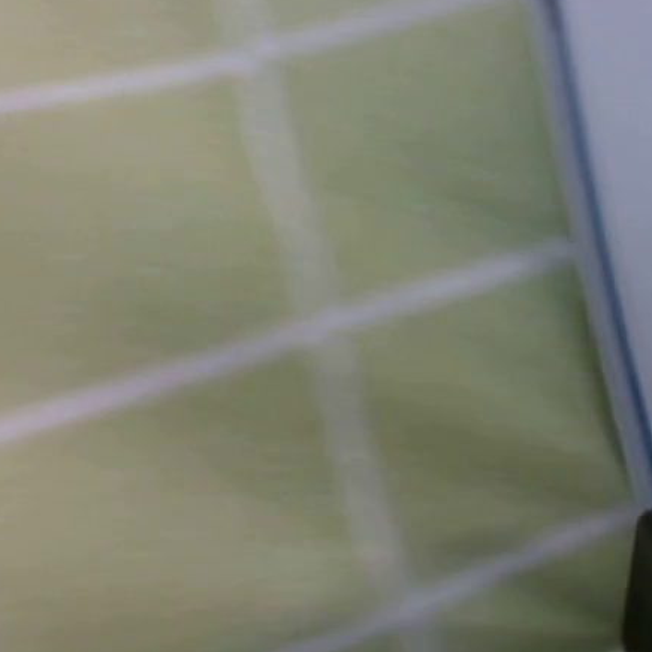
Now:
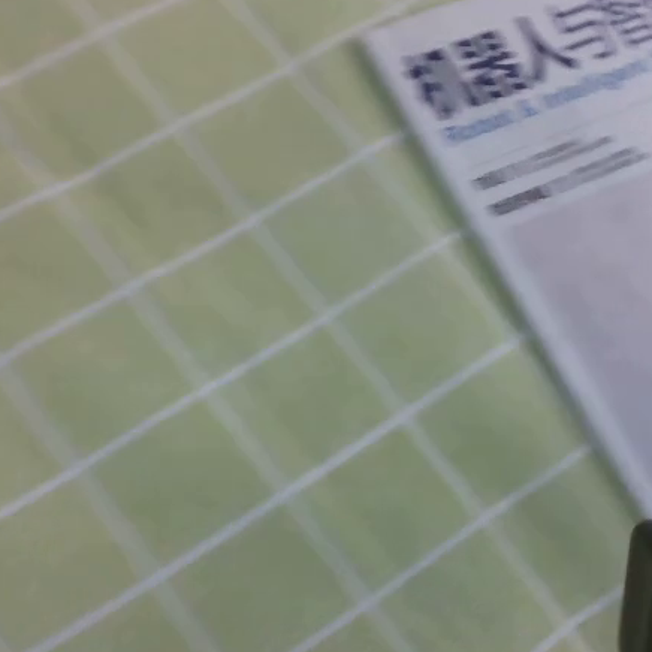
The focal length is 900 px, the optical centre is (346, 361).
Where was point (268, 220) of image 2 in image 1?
out of view
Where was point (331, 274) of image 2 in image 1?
out of view
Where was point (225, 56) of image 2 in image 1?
out of view
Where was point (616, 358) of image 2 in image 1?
out of view
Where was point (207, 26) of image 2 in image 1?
out of view
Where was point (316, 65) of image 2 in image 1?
out of view
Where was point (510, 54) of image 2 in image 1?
out of view
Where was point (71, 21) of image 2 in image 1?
out of view
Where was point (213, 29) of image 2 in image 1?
out of view
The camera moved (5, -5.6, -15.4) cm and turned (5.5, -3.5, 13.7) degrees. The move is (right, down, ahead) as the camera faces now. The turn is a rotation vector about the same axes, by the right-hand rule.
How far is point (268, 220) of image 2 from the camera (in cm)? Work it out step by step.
Same point in image 1: out of view, so can't triangulate
Depth ≈ 32.7 cm
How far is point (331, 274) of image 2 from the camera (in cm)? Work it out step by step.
Same point in image 1: out of view, so can't triangulate
Depth ≈ 32.4 cm
